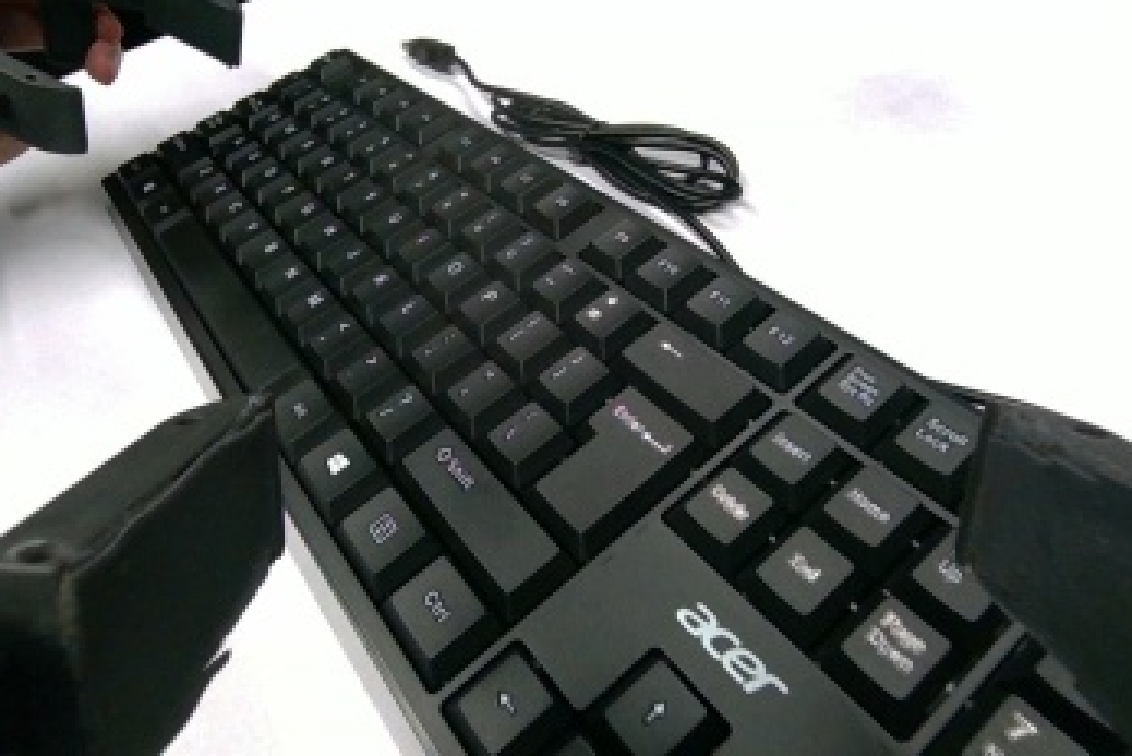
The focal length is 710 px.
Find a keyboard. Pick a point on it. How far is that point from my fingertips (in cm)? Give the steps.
Where the fingertips would meet: at (602, 405), depth ≈ 11.2 cm
Keyboard: at (626, 479), depth ≈ 15.2 cm
Forward = object depth - fingertip depth = 15.2 - 11.2 = 4.0 cm
Right of the fingertips ≈ 0.8 cm
Down from the fingertips ≈ 1.8 cm
Total distance = √(forward² + right² + down²) = √(4.0² + 0.8² + 1.8²) = 4.5 cm
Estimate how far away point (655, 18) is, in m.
0.344
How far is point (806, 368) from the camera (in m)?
0.164
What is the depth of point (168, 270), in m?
0.254
